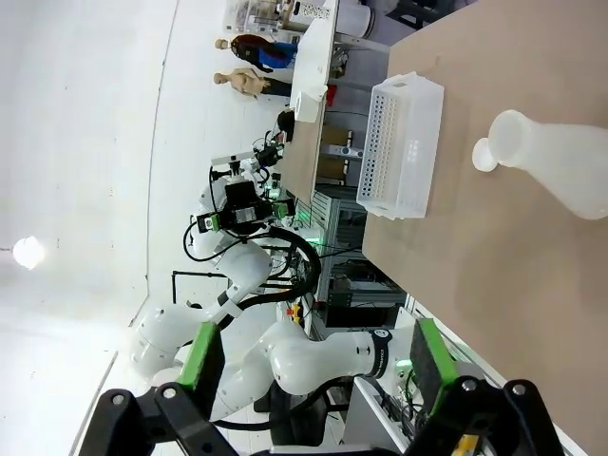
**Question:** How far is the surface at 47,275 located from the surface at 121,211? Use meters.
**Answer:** Approximately 1.597m.

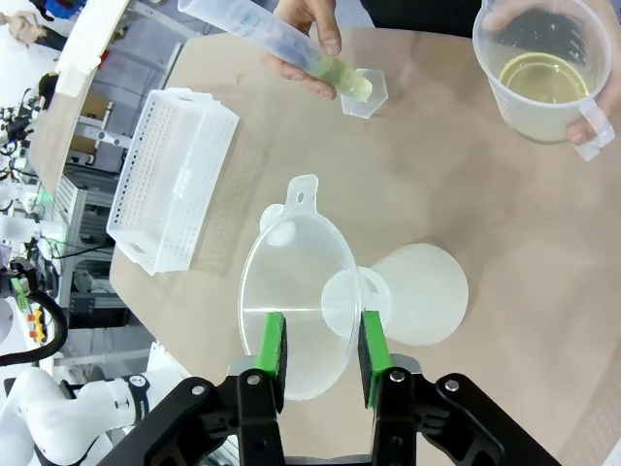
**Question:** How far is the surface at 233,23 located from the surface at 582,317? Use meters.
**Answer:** Approximately 0.404m.

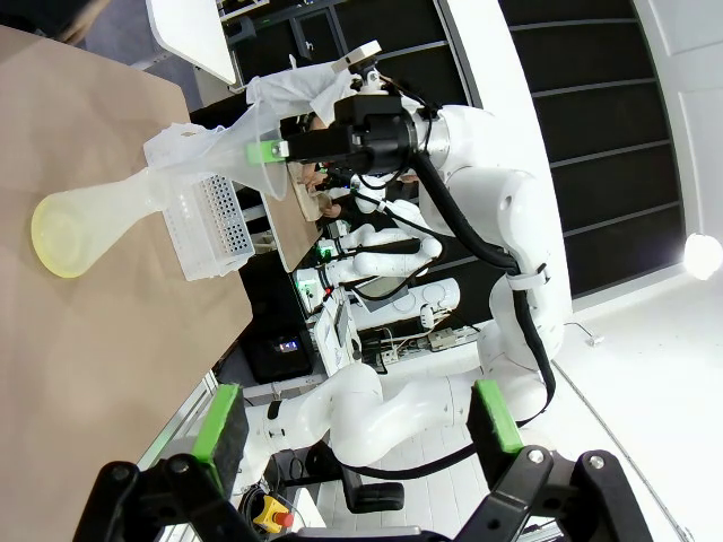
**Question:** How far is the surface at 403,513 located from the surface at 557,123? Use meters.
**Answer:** Approximately 4.461m.

